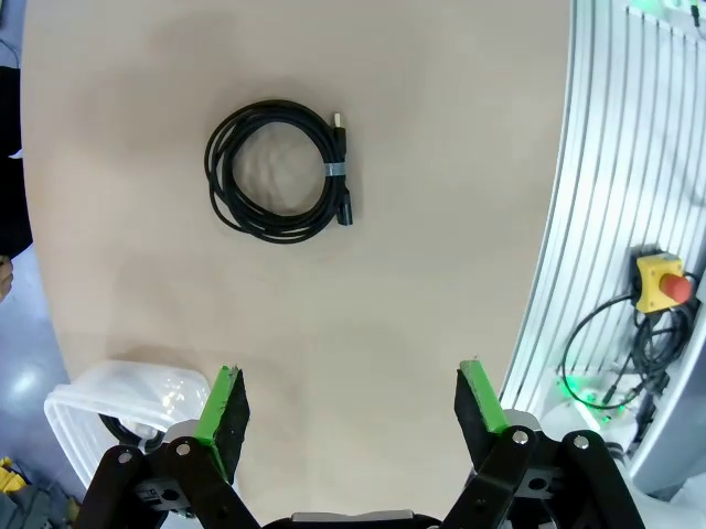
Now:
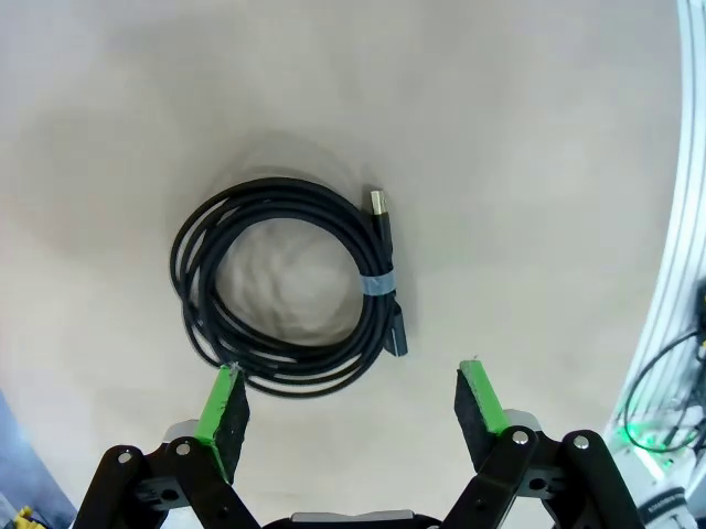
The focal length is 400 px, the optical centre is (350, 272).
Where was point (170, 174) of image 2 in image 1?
[213, 98]
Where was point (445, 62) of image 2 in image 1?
[387, 42]
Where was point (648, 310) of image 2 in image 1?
[543, 227]
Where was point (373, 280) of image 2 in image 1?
[331, 166]
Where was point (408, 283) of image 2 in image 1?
[356, 175]
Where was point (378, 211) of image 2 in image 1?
[338, 125]
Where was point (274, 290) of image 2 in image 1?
[269, 177]
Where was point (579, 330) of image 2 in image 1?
[483, 232]
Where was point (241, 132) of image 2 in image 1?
[261, 76]
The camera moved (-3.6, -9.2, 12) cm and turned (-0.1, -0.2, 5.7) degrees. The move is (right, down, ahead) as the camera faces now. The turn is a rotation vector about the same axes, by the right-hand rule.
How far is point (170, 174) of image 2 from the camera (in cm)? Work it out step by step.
Same point in image 1: (213, 98)
Lens distortion: too large to triangulate
Depth ≈ 21.0 cm
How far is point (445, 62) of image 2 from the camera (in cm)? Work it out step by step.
Same point in image 1: (387, 42)
Lens distortion: too large to triangulate
Depth ≈ 18.5 cm
